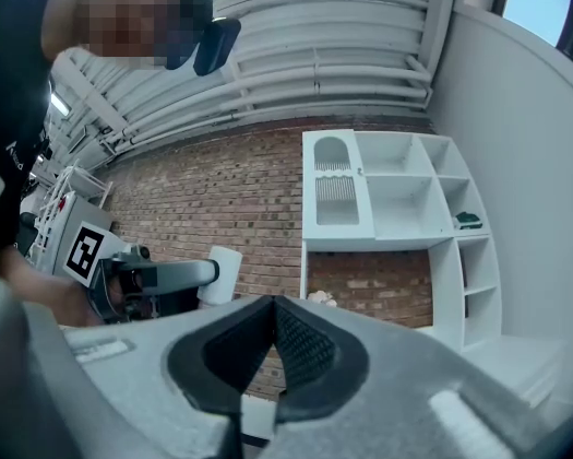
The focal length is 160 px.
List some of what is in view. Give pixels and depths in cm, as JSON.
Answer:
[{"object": "cylinder", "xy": [223, 263], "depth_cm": 19.9}]

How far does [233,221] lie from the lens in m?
1.21

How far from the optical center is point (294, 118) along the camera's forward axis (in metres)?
1.53

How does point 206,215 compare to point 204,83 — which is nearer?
point 206,215

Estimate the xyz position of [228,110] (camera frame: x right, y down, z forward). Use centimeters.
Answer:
(-63.4, -130.6, 148.6)

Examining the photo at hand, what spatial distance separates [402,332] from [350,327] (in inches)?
0.95

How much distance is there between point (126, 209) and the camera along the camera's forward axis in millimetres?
1538

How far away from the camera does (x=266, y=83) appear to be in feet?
3.87

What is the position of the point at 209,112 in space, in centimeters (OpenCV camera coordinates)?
(-83.6, -126.3, 141.0)

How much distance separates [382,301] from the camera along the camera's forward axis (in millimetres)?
876

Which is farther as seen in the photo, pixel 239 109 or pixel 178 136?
pixel 178 136

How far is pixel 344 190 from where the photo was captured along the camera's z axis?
77.1 cm

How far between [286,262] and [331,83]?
166.9 cm

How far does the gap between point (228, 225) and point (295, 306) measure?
3.921ft

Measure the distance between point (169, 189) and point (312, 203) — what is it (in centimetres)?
156.5

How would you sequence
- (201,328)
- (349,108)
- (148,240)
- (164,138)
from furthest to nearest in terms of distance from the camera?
(164,138), (349,108), (148,240), (201,328)

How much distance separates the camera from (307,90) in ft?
3.89

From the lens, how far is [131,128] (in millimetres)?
1496
